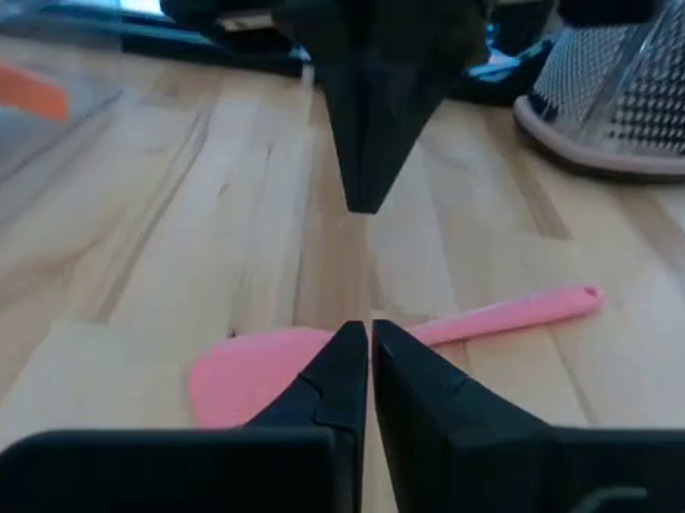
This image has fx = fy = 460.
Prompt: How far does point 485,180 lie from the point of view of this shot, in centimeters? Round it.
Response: Estimated at 33 centimeters.

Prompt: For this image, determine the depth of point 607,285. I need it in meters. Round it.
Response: Its depth is about 0.26 meters.

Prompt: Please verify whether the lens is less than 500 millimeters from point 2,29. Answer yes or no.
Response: yes

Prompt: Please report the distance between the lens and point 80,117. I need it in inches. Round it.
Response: It's roughly 12 inches from the lens.

